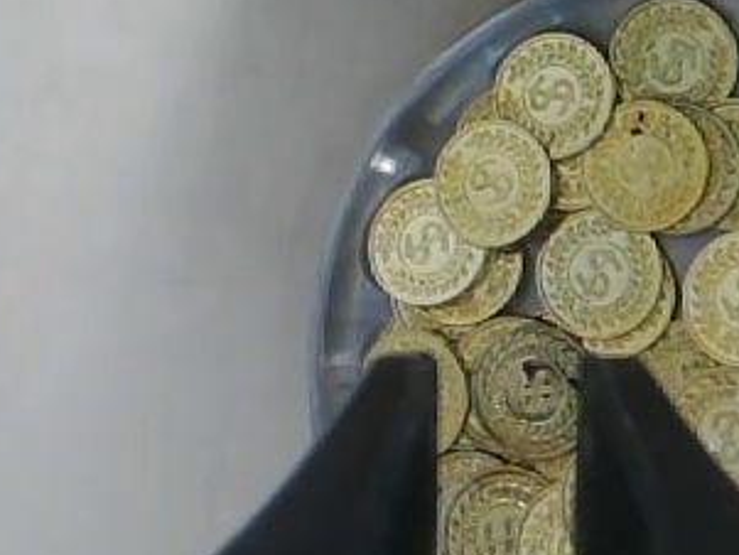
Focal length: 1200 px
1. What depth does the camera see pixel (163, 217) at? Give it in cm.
38.5cm
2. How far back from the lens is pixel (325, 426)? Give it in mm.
339mm
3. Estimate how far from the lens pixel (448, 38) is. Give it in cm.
34.2cm
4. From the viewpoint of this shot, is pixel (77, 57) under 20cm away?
no
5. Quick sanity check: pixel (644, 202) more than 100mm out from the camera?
yes
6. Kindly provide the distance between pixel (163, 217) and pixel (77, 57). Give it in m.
0.064m
